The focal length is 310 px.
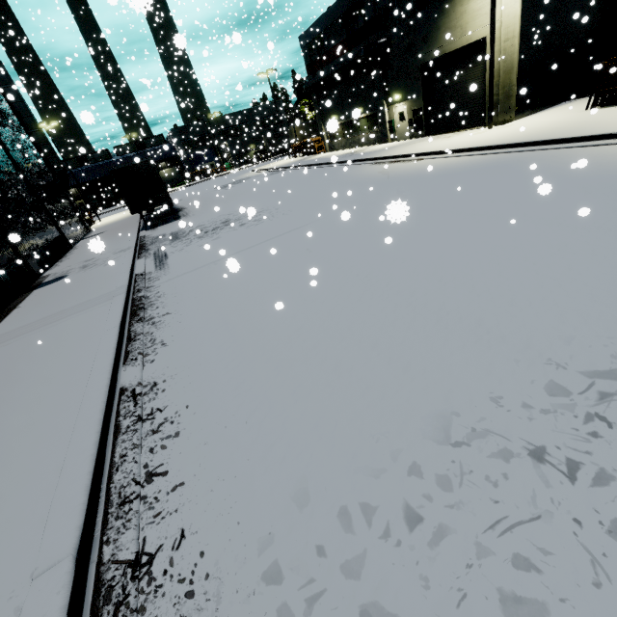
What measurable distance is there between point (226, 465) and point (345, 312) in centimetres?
298

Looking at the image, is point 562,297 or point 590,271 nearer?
point 562,297

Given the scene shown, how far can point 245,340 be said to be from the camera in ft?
17.7

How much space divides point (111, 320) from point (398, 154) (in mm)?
17524

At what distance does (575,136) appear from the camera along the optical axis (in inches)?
421

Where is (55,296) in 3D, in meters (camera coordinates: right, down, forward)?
(-8.73, -0.42, 10.64)

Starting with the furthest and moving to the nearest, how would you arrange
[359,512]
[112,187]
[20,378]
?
1. [112,187]
2. [20,378]
3. [359,512]

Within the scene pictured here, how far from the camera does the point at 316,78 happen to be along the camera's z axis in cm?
3038

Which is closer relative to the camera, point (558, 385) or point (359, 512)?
point (359, 512)

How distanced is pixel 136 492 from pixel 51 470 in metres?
1.18

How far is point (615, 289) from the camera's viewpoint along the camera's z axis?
4.06 metres

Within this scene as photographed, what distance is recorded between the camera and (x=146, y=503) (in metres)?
3.17

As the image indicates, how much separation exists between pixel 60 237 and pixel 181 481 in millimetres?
23862

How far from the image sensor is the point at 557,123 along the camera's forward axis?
1355cm

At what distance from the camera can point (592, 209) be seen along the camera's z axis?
20.4ft

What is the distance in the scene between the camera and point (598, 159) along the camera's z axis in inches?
347

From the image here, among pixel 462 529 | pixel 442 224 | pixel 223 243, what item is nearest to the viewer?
pixel 462 529

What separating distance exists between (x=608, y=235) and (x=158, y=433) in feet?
25.2

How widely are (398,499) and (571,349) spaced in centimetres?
259

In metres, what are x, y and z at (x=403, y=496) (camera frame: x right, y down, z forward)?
(0.80, 1.58, 2.60)

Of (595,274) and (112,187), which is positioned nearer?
(595,274)

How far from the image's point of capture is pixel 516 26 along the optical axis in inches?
623

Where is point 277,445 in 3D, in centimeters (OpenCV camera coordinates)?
(-34, 149, 334)
